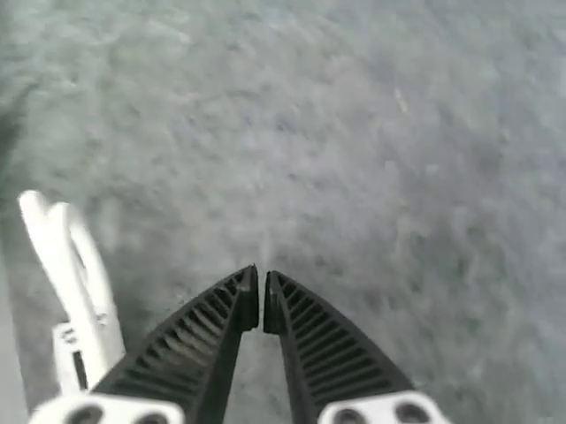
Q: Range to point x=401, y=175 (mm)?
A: Close to 177 millimeters.
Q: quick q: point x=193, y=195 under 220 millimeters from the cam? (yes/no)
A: Yes.
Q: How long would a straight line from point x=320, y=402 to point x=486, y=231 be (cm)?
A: Around 12.4 centimeters.
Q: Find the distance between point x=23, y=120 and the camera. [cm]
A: Close to 18.6 centimeters.
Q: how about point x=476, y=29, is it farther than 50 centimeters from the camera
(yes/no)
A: No.
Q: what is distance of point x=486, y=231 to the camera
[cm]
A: It's roughly 17.0 centimeters from the lens.
